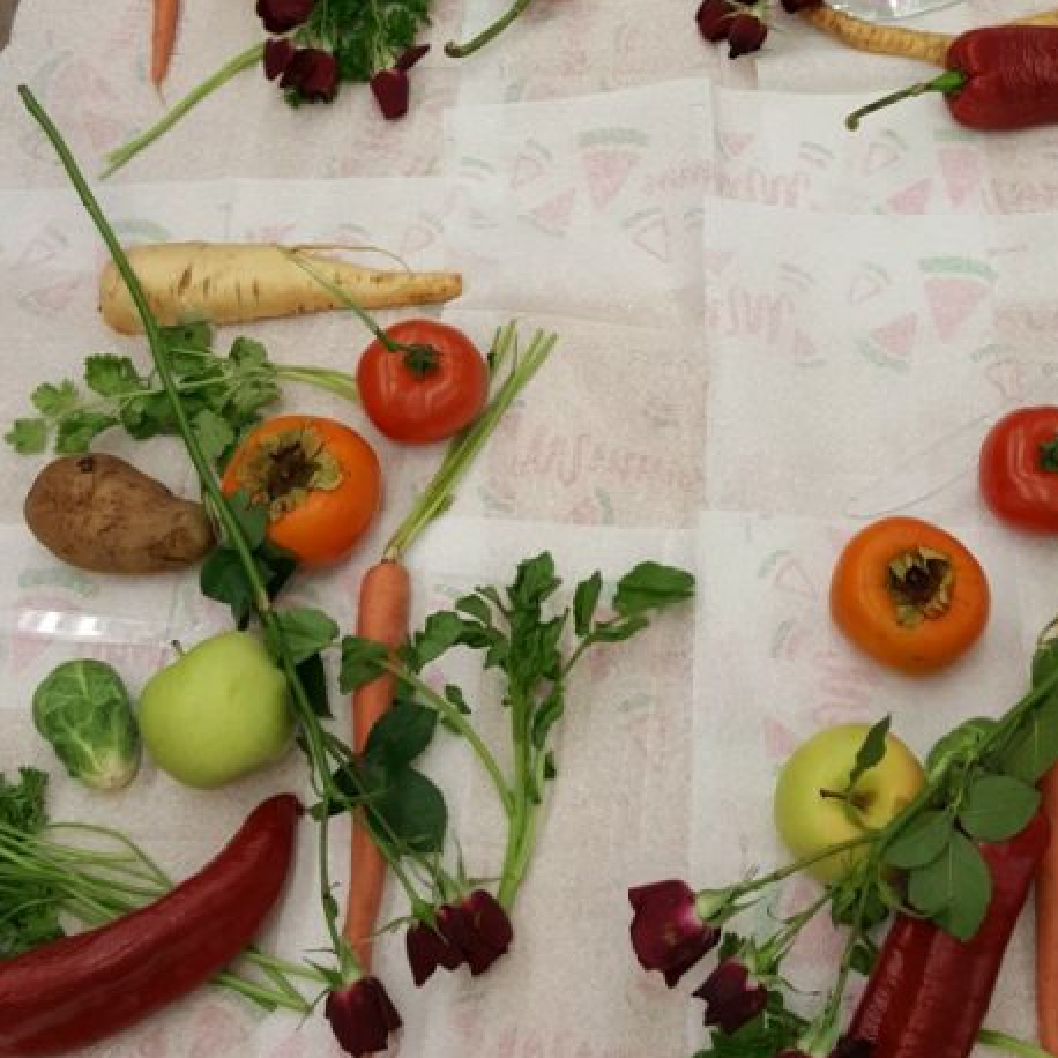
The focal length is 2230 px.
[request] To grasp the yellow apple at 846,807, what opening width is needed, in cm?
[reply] It's about 7.1 centimeters across.
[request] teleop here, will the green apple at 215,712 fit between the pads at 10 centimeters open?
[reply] yes
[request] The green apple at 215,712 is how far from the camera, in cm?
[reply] Somewhere near 103.9 centimeters.
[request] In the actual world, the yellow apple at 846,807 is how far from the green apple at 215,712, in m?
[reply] Somewhere around 0.294 meters.
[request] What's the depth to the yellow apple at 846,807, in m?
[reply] Roughly 1.002 meters.
